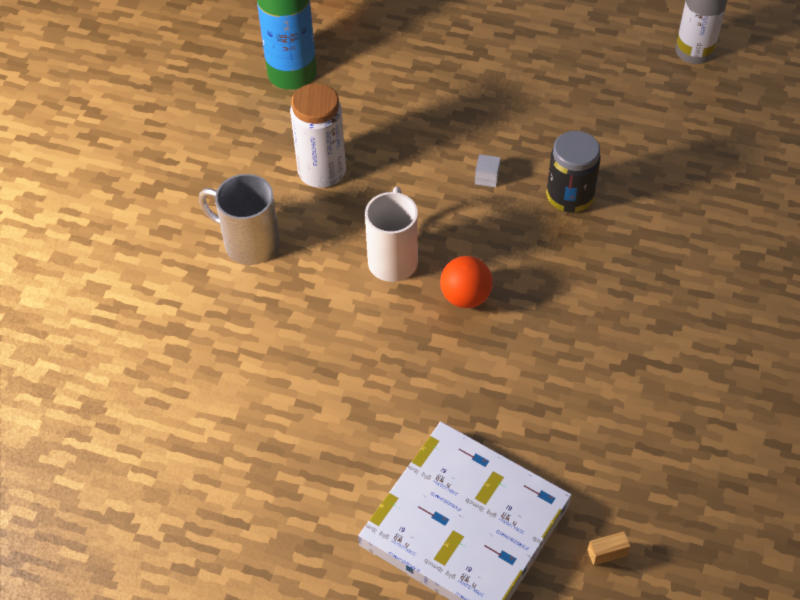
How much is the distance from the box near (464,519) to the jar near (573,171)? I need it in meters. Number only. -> 0.51
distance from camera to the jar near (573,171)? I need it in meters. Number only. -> 1.77
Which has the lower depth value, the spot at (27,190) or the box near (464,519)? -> box near (464,519)
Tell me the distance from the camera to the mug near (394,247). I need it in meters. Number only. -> 1.72
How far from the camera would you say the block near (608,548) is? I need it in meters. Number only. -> 1.53
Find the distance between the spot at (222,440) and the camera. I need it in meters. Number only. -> 1.65
